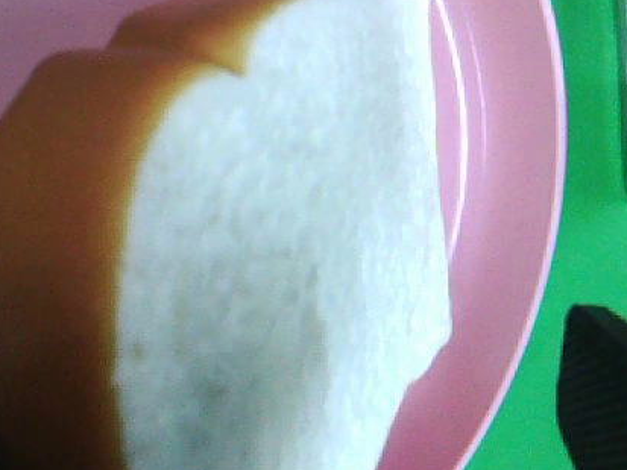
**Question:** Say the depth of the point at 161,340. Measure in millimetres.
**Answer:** 79 mm from the camera.

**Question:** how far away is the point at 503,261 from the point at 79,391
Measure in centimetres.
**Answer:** 16 cm or so.

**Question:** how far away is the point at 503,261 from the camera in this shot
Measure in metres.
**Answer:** 0.21 m or so.

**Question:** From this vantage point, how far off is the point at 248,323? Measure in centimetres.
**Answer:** Approximately 9 cm.

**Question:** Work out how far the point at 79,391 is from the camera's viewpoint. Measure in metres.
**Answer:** That's 0.07 m.

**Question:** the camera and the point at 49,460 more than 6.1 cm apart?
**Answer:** yep

